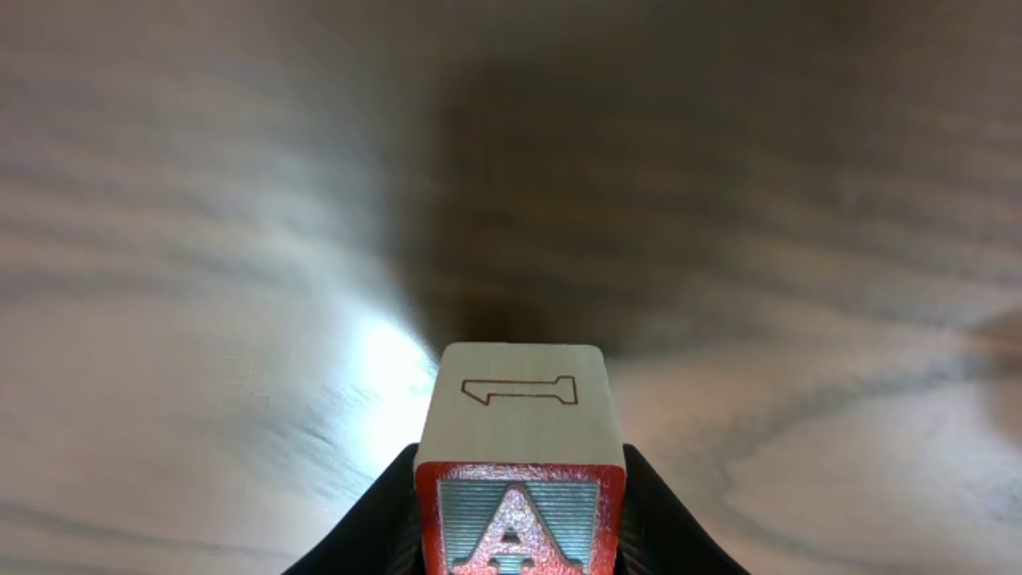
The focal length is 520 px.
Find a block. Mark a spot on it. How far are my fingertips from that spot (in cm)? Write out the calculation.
Where the fingertips would meet: pixel (510, 471), depth ≈ 9.5 cm
Block: pixel (519, 460), depth ≈ 7.4 cm
Ahead = object depth − fingertip depth = 7.4 − 9.5 = -2.1 cm
Right of the fingertips ≈ 0.2 cm
Down from the fingertips ≈ -0.9 cm
Total distance = √(ahead² + right² + down²) = √((-2.1)² + 0.2² + (-0.9)²) = 2.3 cm
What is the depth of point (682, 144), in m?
0.10
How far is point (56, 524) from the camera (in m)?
0.12
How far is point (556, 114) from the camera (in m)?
0.09
